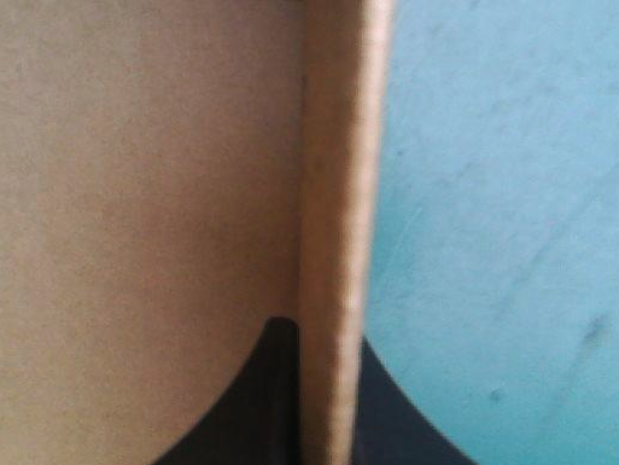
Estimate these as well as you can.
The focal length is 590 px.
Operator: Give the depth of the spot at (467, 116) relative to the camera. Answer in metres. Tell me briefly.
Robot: Depth: 0.181m.
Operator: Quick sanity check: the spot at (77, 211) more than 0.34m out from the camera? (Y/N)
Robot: N.
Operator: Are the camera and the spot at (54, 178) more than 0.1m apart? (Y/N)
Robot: Y.
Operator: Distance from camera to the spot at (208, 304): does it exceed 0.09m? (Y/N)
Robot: Y.
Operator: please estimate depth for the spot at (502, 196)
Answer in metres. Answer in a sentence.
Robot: I'd estimate 0.187m.
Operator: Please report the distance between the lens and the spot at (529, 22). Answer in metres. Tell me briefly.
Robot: Around 0.175m.
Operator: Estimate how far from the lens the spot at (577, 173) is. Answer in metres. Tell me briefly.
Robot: About 0.186m.
